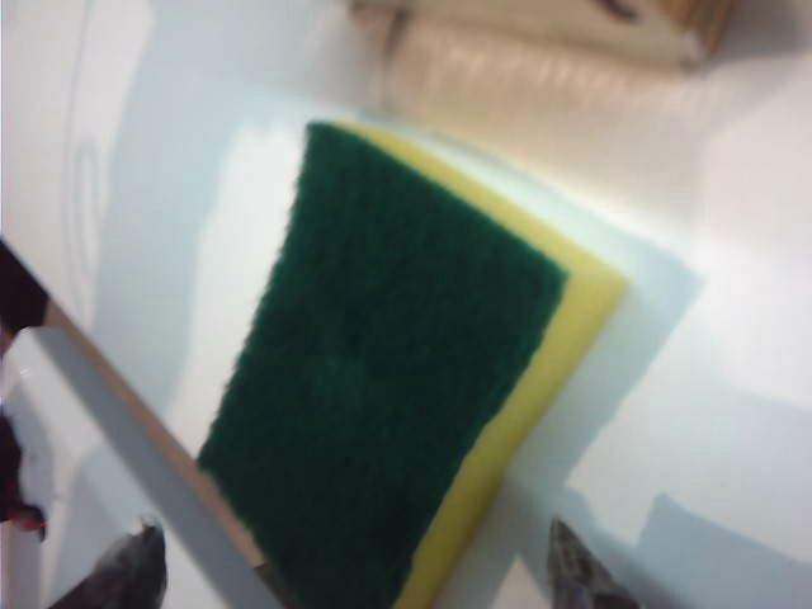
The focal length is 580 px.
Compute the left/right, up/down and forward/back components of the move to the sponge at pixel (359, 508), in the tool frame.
0.3 centimeters to the left, then 2.4 centimeters down, then 2.3 centimeters forward.
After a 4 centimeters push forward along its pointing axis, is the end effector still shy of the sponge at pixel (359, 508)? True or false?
False.
